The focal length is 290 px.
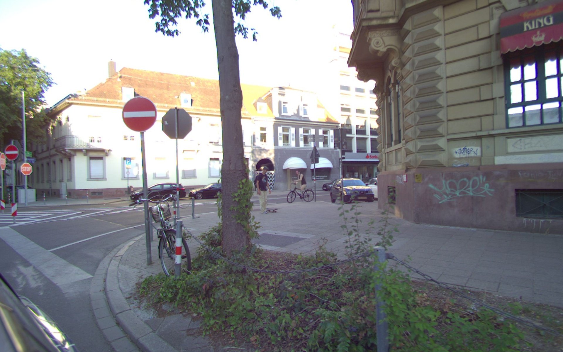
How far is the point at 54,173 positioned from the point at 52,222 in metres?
23.8

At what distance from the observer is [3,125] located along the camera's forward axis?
22.2 metres

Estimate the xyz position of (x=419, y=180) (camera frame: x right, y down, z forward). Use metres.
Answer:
(3.35, 0.13, 6.87)

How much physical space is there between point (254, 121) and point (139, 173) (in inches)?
523

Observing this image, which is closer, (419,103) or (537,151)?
(537,151)

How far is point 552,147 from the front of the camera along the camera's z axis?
552 centimetres

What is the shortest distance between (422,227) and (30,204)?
29.4 meters

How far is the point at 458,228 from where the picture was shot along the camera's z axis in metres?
6.20

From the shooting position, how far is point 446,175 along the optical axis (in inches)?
257

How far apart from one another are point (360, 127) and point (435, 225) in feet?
125

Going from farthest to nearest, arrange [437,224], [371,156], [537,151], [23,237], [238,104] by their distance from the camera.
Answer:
[371,156] → [23,237] → [437,224] → [537,151] → [238,104]

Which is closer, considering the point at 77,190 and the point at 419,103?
the point at 419,103

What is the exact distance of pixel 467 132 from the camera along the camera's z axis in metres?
6.35

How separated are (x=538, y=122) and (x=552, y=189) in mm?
1262

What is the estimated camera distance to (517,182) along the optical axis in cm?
573

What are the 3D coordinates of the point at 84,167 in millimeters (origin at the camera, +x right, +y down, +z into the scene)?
(-17104, -698, 25921)

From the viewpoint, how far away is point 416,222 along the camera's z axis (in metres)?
7.02

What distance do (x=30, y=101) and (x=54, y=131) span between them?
16.0ft

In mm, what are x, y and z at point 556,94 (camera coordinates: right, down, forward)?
(5295, -1476, 5552)

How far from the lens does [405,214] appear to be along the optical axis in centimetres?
768

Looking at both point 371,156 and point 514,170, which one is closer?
point 514,170

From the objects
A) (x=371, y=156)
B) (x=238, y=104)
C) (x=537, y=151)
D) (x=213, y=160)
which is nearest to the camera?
(x=238, y=104)

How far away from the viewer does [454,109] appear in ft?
21.4
